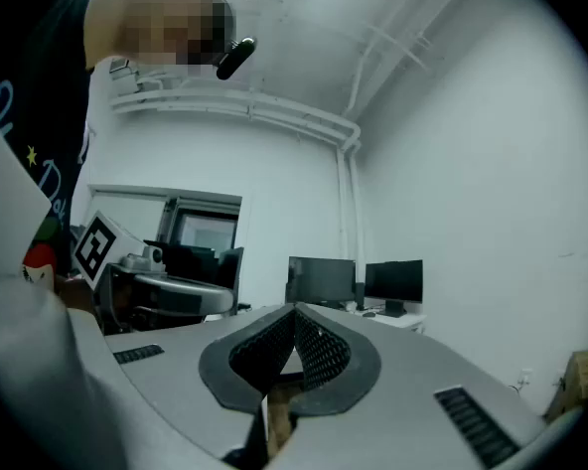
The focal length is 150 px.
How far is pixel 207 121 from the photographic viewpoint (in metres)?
1.467

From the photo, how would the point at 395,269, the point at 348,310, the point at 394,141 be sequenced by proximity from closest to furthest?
1. the point at 395,269
2. the point at 348,310
3. the point at 394,141

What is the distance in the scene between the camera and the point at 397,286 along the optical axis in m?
1.037

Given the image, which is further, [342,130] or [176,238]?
[342,130]

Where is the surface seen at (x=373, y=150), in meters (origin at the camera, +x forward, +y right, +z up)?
(1.776, 1.109, 1.168)

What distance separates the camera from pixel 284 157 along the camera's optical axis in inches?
65.02

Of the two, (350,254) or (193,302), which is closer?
(193,302)

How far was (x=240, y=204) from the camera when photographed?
1.481 meters

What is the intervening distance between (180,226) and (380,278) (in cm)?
201.2

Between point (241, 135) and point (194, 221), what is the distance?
1.137 meters

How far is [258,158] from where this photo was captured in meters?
1.551

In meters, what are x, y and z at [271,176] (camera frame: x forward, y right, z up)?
(1.547, -0.241, 0.630)

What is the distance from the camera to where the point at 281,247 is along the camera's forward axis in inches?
55.61

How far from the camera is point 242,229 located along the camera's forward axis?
1.325 meters

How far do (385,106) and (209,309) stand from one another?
108.18 inches

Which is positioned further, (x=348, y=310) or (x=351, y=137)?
(x=351, y=137)

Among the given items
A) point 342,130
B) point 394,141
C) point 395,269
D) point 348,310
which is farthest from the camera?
point 342,130

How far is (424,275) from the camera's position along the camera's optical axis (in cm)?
102.6

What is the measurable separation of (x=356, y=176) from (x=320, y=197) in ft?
2.063

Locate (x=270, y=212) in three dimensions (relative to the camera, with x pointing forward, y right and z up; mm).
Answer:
(1458, -229, 224)

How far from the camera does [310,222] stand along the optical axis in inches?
61.51

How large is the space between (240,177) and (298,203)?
2.163 ft

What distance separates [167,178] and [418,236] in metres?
2.490
